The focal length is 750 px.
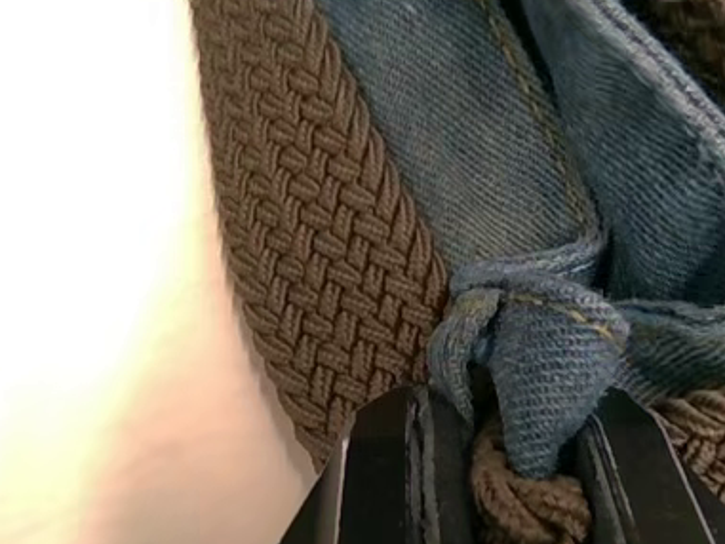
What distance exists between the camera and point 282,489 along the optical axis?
0.11m

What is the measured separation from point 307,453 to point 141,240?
0.04 meters

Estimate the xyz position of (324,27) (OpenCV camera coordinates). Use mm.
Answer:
(-6, -40, 126)

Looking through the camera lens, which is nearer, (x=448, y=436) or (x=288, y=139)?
(x=448, y=436)

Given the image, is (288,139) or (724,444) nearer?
(724,444)

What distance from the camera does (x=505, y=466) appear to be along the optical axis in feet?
0.24

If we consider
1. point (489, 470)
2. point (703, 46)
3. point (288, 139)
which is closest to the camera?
point (489, 470)

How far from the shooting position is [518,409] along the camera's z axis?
7.3 cm

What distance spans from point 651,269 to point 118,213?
0.284 ft

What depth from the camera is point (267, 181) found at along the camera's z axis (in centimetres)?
11.8

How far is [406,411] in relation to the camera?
0.259 feet

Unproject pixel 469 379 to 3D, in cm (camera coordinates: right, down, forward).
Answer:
(1.2, 1.2, 8.1)

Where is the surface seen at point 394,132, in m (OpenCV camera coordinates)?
(0.005, -0.021, 0.114)

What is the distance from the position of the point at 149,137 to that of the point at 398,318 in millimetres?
62

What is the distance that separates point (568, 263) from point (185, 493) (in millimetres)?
64

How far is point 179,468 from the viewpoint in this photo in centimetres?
11.1

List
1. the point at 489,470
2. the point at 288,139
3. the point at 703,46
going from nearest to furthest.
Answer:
the point at 489,470, the point at 703,46, the point at 288,139

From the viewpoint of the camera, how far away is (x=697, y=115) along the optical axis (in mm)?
85

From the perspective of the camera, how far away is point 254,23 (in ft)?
0.43

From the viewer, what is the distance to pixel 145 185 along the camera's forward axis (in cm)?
13.1

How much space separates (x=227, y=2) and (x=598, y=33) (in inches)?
2.80

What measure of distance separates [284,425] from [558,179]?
0.05m

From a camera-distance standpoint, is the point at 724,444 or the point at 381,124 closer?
the point at 724,444
